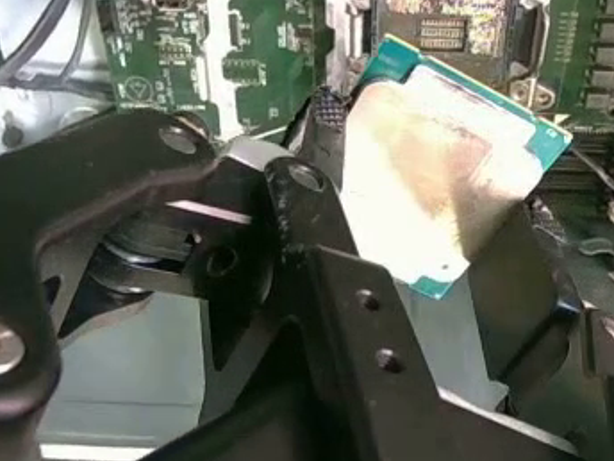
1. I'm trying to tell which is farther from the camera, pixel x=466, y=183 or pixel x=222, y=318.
pixel x=466, y=183
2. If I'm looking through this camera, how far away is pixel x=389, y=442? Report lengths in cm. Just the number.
6.7
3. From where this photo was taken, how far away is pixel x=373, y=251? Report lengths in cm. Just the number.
15.7
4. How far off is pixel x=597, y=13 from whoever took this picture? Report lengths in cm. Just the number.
27.7
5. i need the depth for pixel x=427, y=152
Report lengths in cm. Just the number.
14.1
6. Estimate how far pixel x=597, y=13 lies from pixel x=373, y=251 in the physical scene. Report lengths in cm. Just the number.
18.3
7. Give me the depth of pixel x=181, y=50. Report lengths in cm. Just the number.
30.8
